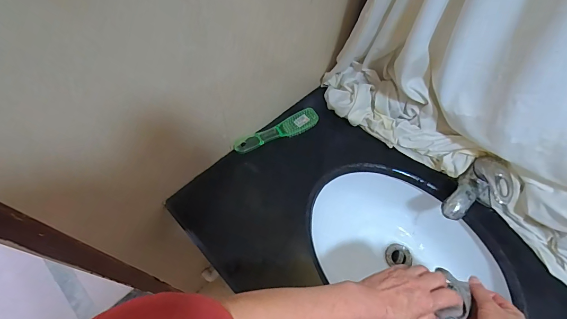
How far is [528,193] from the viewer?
537mm

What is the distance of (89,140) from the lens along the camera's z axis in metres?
0.38

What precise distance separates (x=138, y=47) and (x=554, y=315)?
0.75 meters

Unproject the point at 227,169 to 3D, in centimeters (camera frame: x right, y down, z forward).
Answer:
(-11.4, 2.0, 63.9)

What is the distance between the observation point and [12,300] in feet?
4.00

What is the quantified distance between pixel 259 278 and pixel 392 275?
8.74 inches

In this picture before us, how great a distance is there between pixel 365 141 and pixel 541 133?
30.7 cm

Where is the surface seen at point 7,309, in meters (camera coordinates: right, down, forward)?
(-1.068, 0.579, 1.206)

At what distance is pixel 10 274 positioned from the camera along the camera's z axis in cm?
121.0

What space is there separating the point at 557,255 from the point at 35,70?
31.52 inches

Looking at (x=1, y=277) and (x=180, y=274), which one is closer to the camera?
(x=180, y=274)

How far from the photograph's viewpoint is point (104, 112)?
36.7cm

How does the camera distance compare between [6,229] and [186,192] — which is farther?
[186,192]

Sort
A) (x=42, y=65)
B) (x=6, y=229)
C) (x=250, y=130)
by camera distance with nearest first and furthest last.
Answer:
(x=42, y=65) < (x=6, y=229) < (x=250, y=130)

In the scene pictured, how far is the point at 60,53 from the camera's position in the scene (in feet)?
0.97

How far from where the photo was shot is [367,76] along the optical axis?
0.66m

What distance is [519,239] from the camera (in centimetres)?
58.1

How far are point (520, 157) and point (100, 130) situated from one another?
2.001 feet

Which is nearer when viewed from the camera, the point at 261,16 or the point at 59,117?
the point at 59,117

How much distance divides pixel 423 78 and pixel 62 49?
52.8 cm

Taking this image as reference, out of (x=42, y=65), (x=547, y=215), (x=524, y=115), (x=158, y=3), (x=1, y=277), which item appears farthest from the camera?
(x=1, y=277)

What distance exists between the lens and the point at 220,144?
23.81 inches

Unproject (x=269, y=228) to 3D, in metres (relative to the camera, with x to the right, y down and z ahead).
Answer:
(-0.025, 0.130, 0.588)
